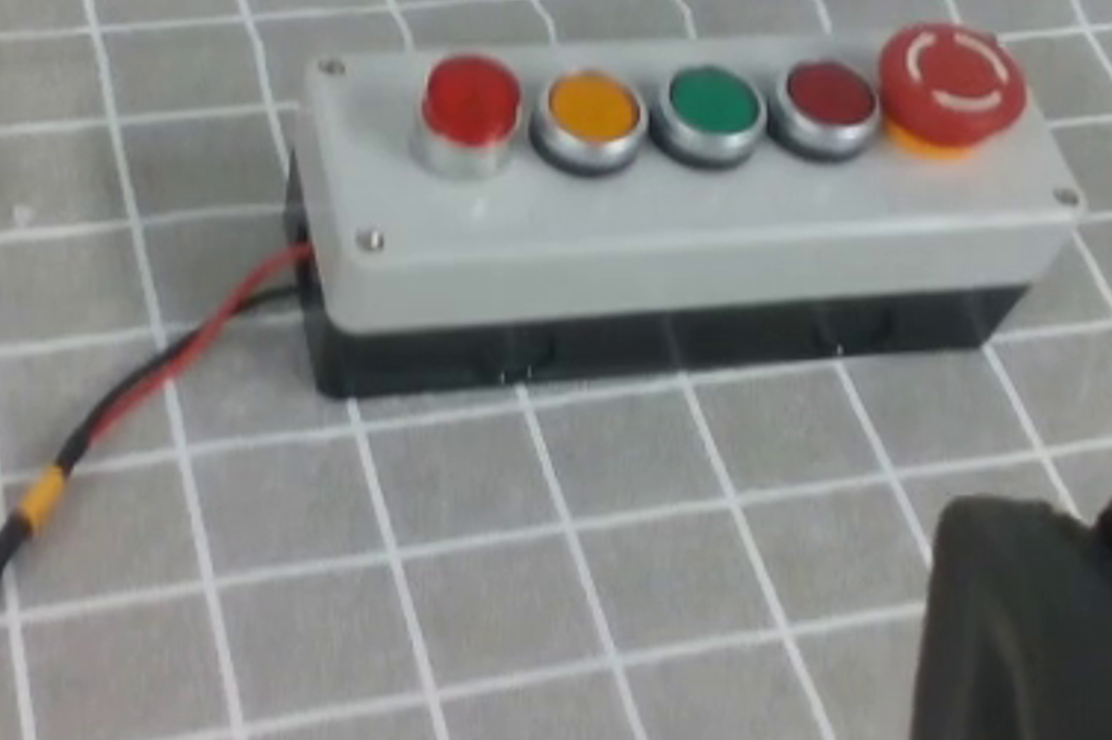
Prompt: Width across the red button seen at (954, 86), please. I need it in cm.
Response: 3.7 cm

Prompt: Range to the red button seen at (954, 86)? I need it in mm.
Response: 466 mm

